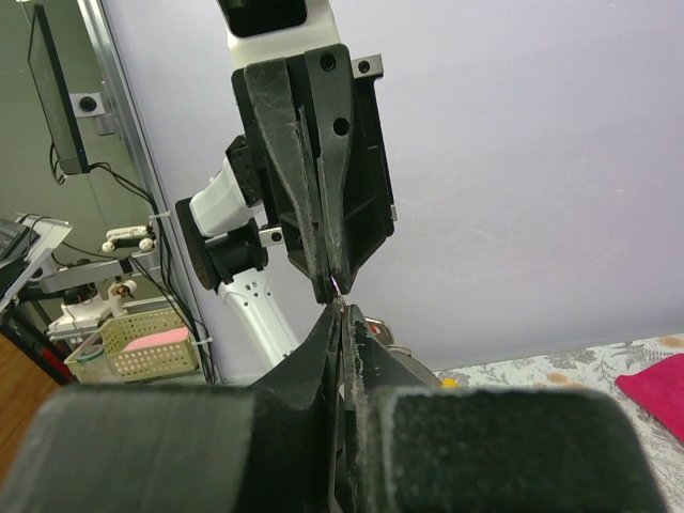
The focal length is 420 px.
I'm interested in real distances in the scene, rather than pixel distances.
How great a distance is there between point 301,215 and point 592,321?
861 millimetres

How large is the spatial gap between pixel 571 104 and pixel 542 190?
0.151 meters

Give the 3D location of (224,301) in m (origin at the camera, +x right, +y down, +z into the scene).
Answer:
(-0.161, 0.054, 0.557)

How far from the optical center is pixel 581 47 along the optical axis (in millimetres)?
676

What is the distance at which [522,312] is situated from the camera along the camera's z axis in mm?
837

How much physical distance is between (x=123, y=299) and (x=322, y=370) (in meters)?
1.434

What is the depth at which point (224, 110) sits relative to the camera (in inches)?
27.47

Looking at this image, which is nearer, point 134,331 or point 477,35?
point 477,35

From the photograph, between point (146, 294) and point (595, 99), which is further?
point (146, 294)

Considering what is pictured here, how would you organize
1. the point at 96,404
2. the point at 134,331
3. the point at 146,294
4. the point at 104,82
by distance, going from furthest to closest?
the point at 146,294
the point at 134,331
the point at 104,82
the point at 96,404

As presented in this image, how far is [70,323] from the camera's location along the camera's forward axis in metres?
1.262

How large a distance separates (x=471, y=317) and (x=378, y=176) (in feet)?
2.223

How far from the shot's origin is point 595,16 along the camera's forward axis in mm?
661

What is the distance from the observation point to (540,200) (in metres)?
0.761

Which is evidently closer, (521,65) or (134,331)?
(521,65)

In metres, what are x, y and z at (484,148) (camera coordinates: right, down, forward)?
(0.243, -0.198, 0.729)

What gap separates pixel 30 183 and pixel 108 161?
2.022 m

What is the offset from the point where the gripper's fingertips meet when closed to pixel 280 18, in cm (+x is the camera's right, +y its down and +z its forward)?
(-3.2, -14.0, 5.8)

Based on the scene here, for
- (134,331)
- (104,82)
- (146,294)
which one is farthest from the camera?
(146,294)

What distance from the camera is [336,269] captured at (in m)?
0.161

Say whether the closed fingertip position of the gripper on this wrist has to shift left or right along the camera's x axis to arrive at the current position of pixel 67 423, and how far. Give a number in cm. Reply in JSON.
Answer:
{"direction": "left", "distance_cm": 2.1}

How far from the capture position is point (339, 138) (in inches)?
7.54

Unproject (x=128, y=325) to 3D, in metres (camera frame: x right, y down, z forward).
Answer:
(-0.603, 0.178, 1.156)

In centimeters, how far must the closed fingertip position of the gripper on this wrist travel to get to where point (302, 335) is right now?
71.7

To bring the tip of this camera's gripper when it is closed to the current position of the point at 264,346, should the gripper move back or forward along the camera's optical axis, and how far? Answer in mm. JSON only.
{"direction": "forward", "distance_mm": 378}

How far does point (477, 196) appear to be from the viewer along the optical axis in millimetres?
758

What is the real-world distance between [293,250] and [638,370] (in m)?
0.728
